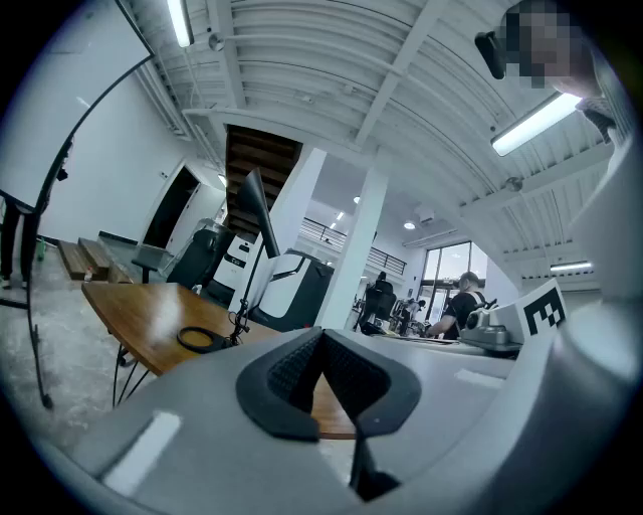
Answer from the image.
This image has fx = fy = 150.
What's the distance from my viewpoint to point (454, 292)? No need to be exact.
approx. 5.1 meters
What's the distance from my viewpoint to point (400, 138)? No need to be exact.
approx. 1.4 meters
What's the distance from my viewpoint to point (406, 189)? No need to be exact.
approx. 1.9 meters
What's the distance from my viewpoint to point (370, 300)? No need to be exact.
approx. 2.3 meters
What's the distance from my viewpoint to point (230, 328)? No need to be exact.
approx. 0.6 meters
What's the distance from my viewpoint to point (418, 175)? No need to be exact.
approx. 1.7 meters
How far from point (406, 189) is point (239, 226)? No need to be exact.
approx. 3.4 meters
